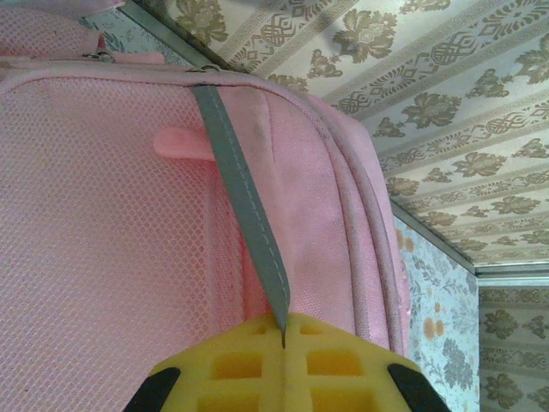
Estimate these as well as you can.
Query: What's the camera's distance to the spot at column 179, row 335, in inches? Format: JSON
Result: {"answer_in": 5.3}
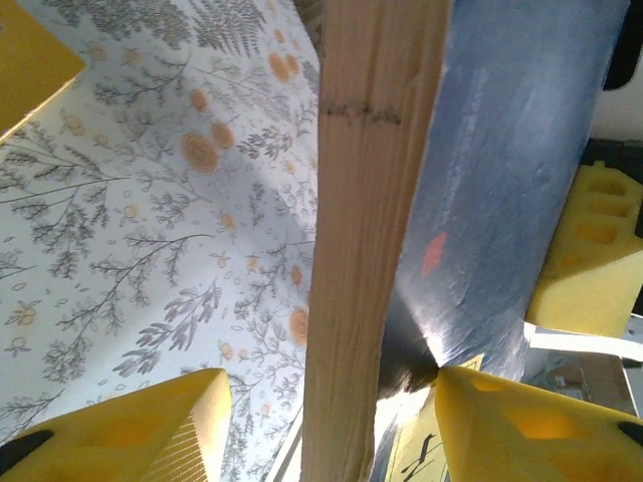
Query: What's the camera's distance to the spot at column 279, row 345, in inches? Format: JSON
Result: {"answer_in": 15.0}
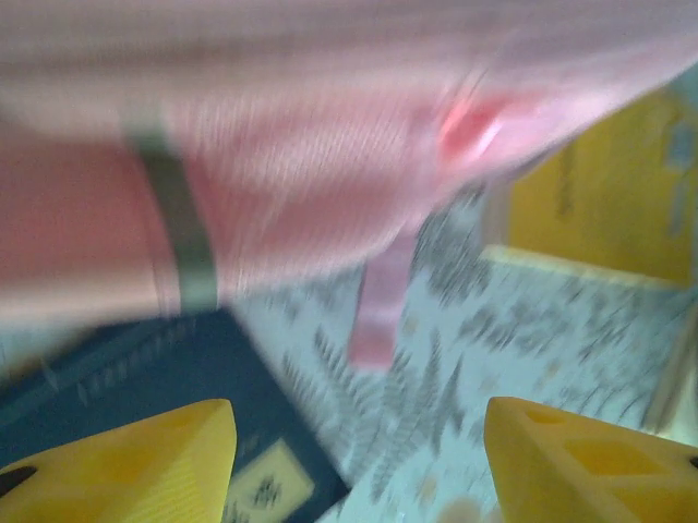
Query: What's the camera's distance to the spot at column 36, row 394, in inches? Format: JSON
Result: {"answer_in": 6.1}
